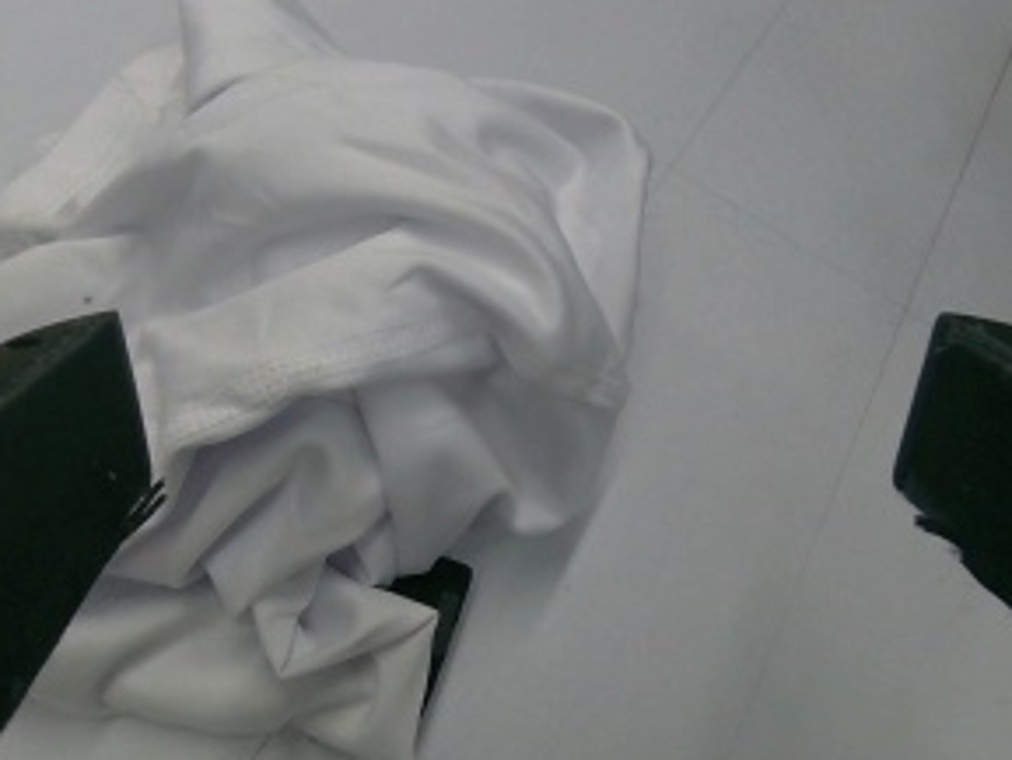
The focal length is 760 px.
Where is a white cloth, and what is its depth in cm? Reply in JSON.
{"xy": [344, 225], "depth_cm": 14.4}
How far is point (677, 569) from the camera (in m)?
0.198
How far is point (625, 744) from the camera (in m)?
0.177
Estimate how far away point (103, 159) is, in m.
0.189
